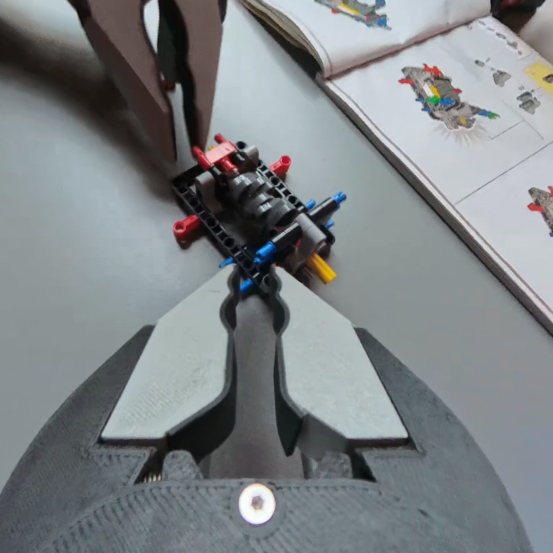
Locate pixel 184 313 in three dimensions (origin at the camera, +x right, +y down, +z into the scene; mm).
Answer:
(-31, 13, 98)

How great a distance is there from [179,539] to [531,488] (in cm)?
18.8

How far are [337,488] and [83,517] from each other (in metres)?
0.042

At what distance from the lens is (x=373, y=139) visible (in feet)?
0.742

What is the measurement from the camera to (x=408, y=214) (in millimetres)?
208

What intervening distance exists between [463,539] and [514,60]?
36.3 cm

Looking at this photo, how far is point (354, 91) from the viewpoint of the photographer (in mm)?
238

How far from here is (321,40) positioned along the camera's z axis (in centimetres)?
23.6

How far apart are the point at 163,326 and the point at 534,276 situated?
0.722 ft

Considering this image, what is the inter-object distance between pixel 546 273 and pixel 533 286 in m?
0.016

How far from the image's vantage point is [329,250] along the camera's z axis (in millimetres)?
186

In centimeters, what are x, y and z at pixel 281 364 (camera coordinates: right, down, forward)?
(0.1, 2.4, 8.0)

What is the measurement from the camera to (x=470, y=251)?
205 mm

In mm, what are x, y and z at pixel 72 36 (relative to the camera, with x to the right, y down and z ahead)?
(-150, -174, 222)

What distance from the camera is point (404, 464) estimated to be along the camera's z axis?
0.193 feet

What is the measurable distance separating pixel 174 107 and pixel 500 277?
0.786 feet

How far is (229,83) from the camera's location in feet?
0.751

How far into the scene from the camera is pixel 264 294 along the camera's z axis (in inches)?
6.48
